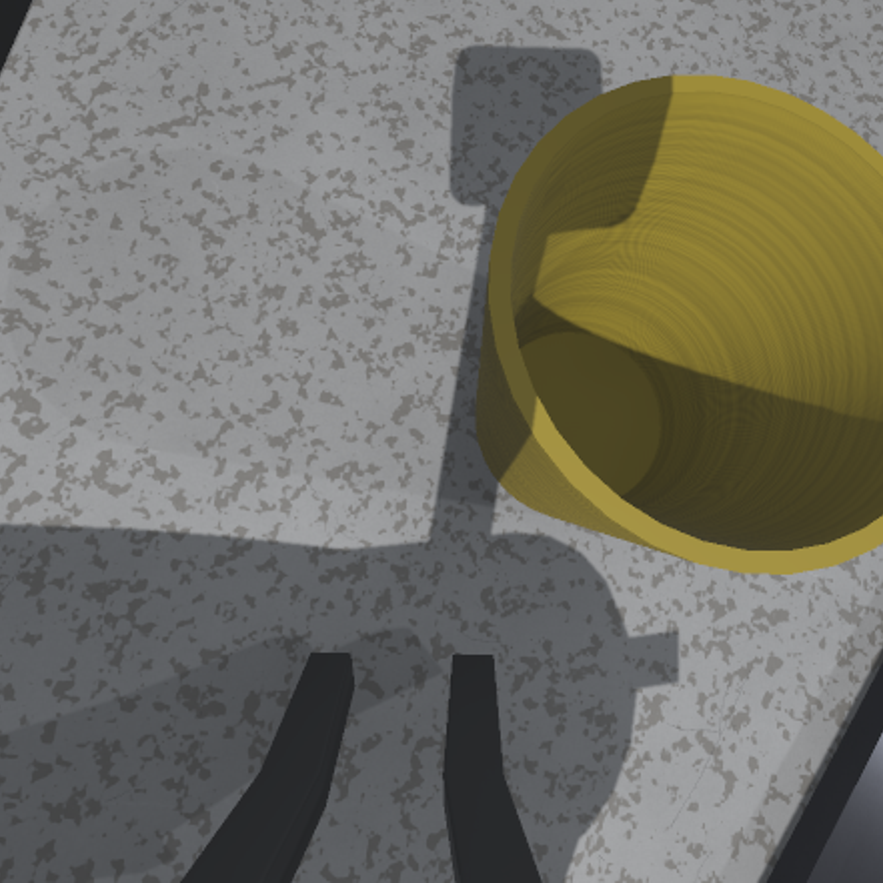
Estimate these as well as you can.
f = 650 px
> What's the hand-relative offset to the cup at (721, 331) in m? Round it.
0.07 m right, 0.07 m up and 0.03 m forward.
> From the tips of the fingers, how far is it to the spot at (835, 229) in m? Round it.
0.12 m.
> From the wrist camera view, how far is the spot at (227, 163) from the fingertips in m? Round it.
0.14 m.
